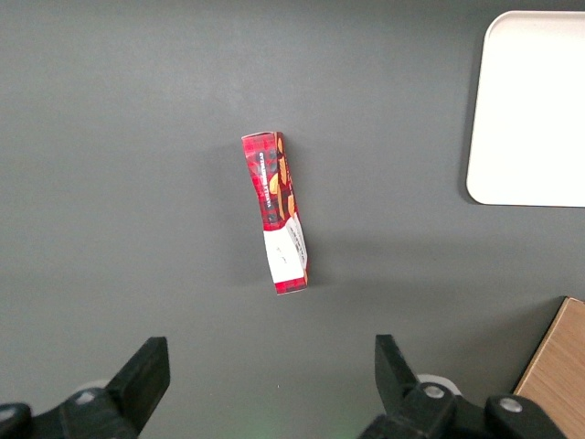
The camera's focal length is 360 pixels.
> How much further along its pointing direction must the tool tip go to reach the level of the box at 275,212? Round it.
30 centimetres
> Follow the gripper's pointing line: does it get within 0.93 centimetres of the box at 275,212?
no
